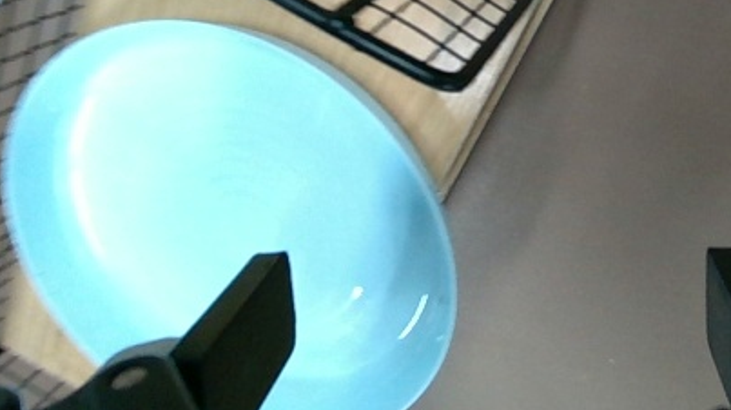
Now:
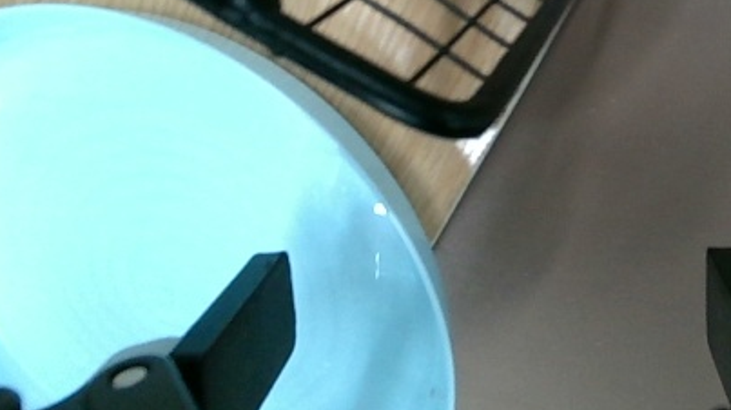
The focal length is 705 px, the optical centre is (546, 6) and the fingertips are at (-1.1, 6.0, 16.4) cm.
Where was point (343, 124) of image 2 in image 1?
[371, 100]
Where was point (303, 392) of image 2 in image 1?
[345, 310]
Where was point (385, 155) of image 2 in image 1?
[401, 122]
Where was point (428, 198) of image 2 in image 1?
[434, 154]
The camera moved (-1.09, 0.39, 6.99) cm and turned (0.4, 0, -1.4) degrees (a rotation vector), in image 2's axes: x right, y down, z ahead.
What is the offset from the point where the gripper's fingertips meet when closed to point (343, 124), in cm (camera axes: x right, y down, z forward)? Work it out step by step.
Match in image 1: (371, 100)
Lens distortion: small
With the camera's turn undone = (371, 100) rotated by (-0.4, 0, 1.4) degrees = (369, 101)
Shift in x = 369 - 343 = 26 px
Pixels from centre = 369 - 546 = -177 px
Depth = (focal length * move right - pixels from centre * move ahead) / shift = (705 * (-1.09) - (-177) * 6.99) / 26 = (-768.45 - (-1237.23)) / 26 = 468.78 / 26 = 18.0 cm
Right of the camera = (x - centre x) * depth / focal length = (343 - 546) * 18.0 / 705 = -5.2 cm
Down from the camera = (y - centre y) * depth / focal length = (124 - 6) * 18.0 / 705 = 3.0 cm
From the fingertips = (right, down, depth) - fingertips = (-5.2, 3.0, 18.0) - (-1.1, 6.0, 16.4) = (-4.1, -3.0, 1.6) cm
Between the fingers? no
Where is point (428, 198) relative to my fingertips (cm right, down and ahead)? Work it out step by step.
Match in image 1: (434, 154)
Lens distortion: small
With the camera's turn undone = (434, 154) rotated by (-0.4, 0, 1.4) degrees = (430, 156)
Shift in y = 156 - 198 = -42 px
Pixels from centre = 156 - 6 = 150 px
Depth = (focal length * move down - pixels from centre * move ahead) / shift = (705 * 0.39 - 150 * 6.99) / (-42) = (274.95 - 1048.5) / (-42) = -773.55 / (-42) = 18.4 cm
Right of the camera = (x - centre x) * depth / focal length = (428 - 546) * 18.4 / 705 = -3.1 cm
Down from the camera = (y - centre y) * depth / focal length = (198 - 6) * 18.4 / 705 = 5.0 cm
From the fingertips = (right, down, depth) - fingertips = (-3.1, 5.0, 18.4) - (-1.1, 6.0, 16.4) = (-2.0, -1.0, 2.0) cm
Between the fingers? no
